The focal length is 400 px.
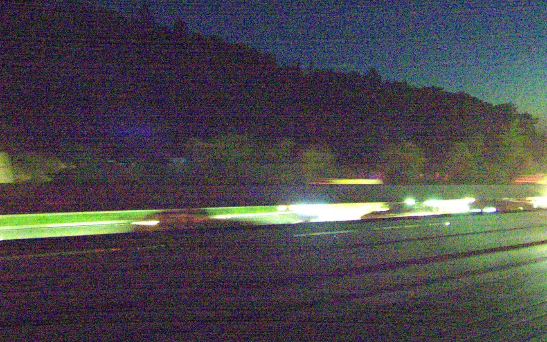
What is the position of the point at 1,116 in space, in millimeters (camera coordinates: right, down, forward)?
(-49273, -9542, 68453)

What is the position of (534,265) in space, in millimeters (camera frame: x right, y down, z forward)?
(3103, 1092, 5195)

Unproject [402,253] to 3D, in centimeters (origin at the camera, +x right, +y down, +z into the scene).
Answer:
(115, 71, 377)

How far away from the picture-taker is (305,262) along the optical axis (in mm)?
3114

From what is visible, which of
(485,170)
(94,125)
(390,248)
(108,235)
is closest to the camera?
(108,235)

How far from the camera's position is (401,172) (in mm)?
43246

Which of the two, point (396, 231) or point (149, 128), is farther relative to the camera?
point (149, 128)

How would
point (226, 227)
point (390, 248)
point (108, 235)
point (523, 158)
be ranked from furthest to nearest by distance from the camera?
1. point (523, 158)
2. point (390, 248)
3. point (226, 227)
4. point (108, 235)

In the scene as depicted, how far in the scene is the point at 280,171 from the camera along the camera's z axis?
3469 centimetres

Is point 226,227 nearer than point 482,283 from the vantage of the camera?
Yes

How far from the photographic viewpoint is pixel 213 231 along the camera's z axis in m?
2.63

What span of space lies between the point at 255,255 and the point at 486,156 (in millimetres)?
66829

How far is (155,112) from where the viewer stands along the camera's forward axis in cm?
7179

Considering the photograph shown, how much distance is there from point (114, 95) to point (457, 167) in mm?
60206

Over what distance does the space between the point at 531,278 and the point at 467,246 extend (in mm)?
2018

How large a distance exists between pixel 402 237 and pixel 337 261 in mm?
782

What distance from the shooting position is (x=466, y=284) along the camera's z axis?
4.37 metres

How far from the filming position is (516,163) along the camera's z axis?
62.0m

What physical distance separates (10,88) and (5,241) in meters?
87.0

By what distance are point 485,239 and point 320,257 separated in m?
2.36

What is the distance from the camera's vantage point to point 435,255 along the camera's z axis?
4154mm

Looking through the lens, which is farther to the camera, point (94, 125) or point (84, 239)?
point (94, 125)

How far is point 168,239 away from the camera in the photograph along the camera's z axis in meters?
2.43
